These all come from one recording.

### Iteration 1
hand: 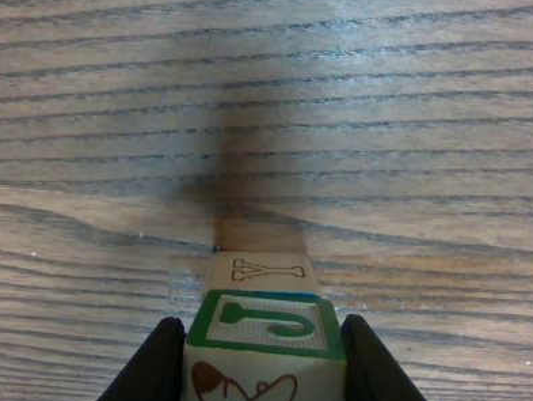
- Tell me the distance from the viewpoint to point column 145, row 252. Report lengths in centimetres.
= 13.7

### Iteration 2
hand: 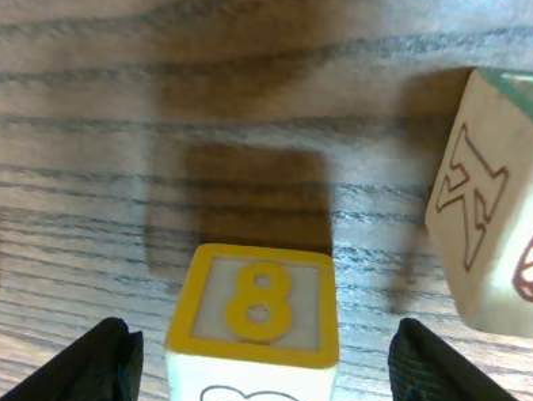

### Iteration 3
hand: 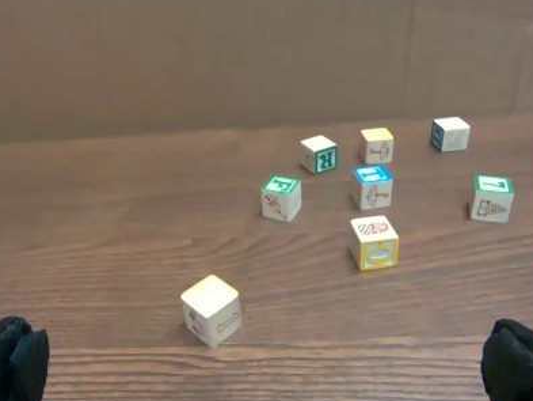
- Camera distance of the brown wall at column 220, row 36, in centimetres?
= 57.4
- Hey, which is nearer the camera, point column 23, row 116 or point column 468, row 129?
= point column 468, row 129
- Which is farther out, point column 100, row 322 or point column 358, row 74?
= point column 358, row 74
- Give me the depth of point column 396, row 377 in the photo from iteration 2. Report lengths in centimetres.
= 9.2
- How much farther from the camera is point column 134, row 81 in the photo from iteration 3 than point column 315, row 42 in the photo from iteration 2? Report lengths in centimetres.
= 53.9
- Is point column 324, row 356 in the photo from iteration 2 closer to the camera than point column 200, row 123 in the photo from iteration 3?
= Yes
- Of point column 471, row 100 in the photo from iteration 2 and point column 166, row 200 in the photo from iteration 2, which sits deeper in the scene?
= point column 166, row 200 in the photo from iteration 2
